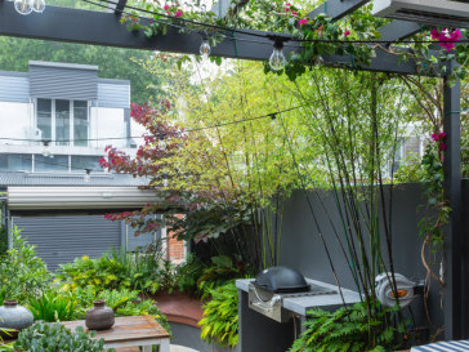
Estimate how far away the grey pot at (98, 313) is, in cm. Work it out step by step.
Opposite edges: (100, 299), (99, 331)
Actual span ≈ 25.6 cm
Span in the image = sqrt((100 - 99)^2 + (331 - 299)^2) = 32 px
Focal length ≈ 540 px
Distance from the camera = focal length * actual span / span in the image = 540 * 25.6 / 32 = 432.0 cm
